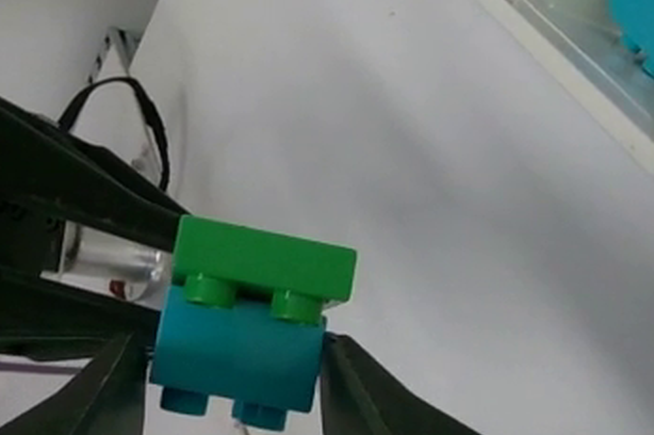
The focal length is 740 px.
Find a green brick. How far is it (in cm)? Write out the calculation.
Location: (272, 266)
Opposite edges: (174, 254), (351, 290)
Size in the image = √((351 − 174)² + (290 − 254)²) = 181 px
Actual size ≈ 3.4 cm
Depth = focal length × actual size / size in the image = 740 × 3.4 / 181 = 13.9 cm
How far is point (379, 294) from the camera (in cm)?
42.7
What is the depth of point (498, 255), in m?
0.359
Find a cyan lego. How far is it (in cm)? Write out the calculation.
Location: (238, 354)
Opposite edges: (229, 399), (247, 302)
Size in the image = √((247 − 229)² + (399 − 302)²) = 99 px
Actual size ≈ 1.9 cm
Depth = focal length × actual size / size in the image = 740 × 1.9 / 99 = 14.2 cm
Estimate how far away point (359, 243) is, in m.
0.451
